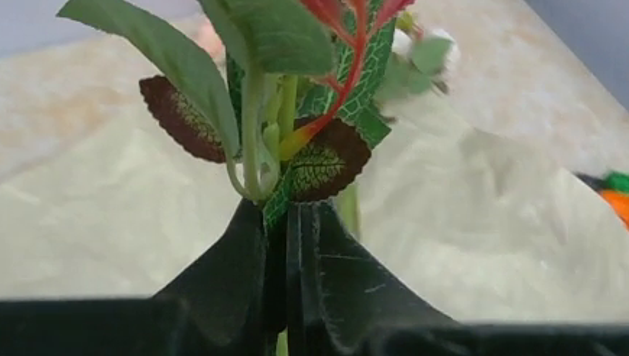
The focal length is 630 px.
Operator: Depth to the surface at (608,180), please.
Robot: 74.9 centimeters
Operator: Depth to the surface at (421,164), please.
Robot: 70.3 centimeters
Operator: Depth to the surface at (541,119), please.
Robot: 80.3 centimeters
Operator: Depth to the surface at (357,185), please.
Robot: 66.4 centimeters
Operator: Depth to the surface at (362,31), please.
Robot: 11.4 centimeters
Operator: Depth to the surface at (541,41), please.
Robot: 89.2 centimeters
